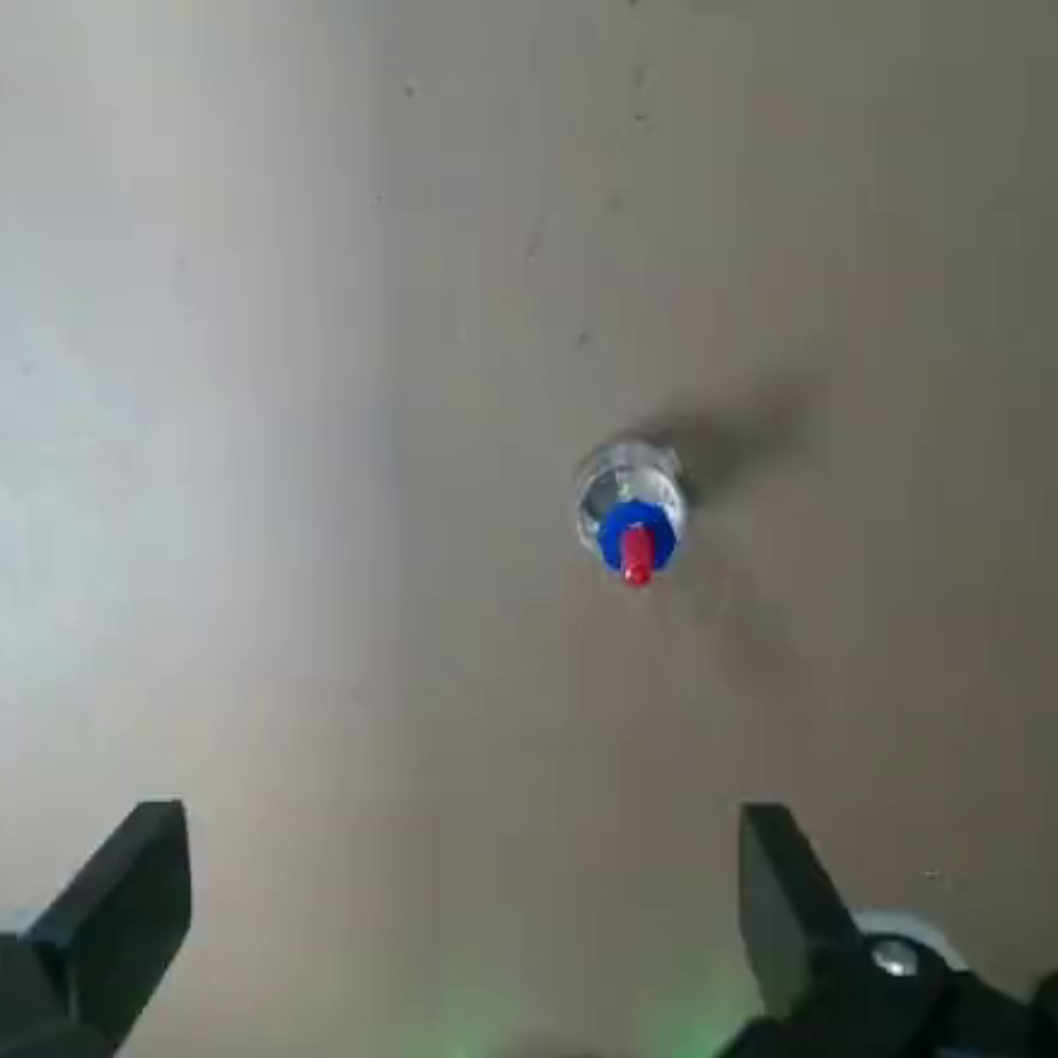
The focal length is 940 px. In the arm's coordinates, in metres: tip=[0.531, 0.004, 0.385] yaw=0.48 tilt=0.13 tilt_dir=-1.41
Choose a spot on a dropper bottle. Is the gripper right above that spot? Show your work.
Dropper bottle: at (631, 515)
Going straight down, the gripper lands at: (536, 424)
Error right in the image ≈ 0.047 m
Error up in the image ≈ -0.025 m
Image right, in the arm's axes = (cos(yaw), sin(yaw)) = (cos(0.48), sin(0.48)) = (0.887, 0.462)
Image up, in the arm's axes = (-sin(yaw), cos(yaw)) = (-0.462, 0.887)
Move = error right × image right + error up × image up = 0.047 × (0.887, 0.462) + (-0.025) × (-0.462, 0.887) = (0.053, 0.000) m
Target = tip + move = (0.531, 0.004) + (0.053, 0.000) = (0.584, 0.004) m
Length of the move = √(0.053² + 0.000²) = 0.053 m
Lined up (within 0.02 m)? 0.053 ≥ 0.02, so no
